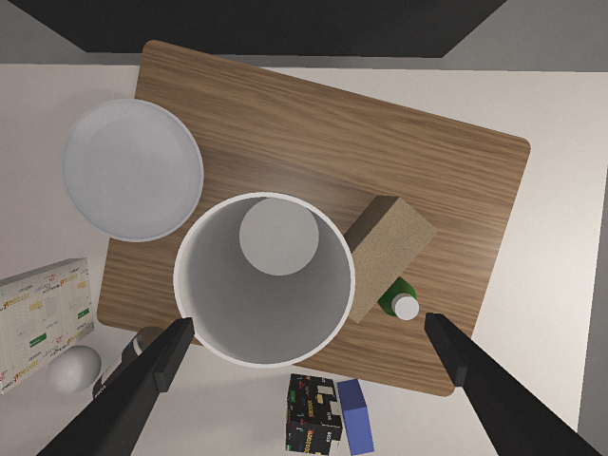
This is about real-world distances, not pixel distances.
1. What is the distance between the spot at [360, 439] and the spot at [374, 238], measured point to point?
29.9 centimeters.
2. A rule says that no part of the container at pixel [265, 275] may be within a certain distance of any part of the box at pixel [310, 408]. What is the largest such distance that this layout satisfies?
15.8 centimeters.
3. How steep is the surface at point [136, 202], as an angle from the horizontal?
0°.
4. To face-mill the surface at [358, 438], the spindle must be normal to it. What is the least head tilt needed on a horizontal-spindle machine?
90°.
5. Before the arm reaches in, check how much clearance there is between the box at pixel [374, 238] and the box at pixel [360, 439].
14.1 centimeters.
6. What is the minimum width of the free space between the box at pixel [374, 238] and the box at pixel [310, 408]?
14.1 centimeters.
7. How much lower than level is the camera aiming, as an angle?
83°.
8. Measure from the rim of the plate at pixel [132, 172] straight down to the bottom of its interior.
1.1 centimeters.
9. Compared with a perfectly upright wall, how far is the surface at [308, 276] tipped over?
2°.
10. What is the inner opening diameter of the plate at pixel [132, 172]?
19.4 centimeters.
